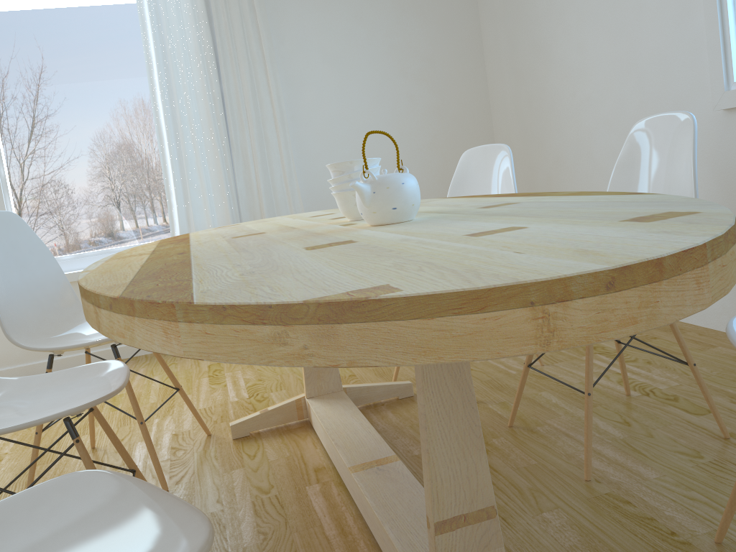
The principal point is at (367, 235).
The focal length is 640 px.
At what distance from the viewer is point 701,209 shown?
0.89 meters

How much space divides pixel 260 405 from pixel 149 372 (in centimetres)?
102

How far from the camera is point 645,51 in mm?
2793

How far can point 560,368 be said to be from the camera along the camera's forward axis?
8.09 feet

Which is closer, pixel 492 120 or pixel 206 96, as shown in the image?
pixel 206 96

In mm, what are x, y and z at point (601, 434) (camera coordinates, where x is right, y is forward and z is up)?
(681, 1858, -580)

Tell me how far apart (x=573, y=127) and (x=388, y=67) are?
126cm

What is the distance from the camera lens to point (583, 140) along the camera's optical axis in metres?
3.32

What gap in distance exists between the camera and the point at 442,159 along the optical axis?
4.16 metres

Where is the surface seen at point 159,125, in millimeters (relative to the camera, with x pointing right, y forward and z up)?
(-1197, 3648, 633)

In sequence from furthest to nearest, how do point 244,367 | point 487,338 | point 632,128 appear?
point 244,367
point 632,128
point 487,338

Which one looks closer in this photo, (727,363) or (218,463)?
(218,463)

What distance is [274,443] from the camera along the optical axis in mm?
2131

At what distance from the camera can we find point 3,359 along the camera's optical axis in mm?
3512

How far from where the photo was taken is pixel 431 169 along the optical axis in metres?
4.14

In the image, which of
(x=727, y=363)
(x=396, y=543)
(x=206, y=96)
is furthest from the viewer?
(x=206, y=96)

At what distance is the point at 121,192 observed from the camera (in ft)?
12.2

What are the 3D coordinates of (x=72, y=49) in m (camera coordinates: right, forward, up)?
(-1.68, 3.61, 1.06)

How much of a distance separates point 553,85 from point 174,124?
2.15 metres

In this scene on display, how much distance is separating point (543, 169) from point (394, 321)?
334 cm

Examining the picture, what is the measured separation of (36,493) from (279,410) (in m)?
1.41

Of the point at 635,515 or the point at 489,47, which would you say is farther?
the point at 489,47

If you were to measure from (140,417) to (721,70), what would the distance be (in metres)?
2.36
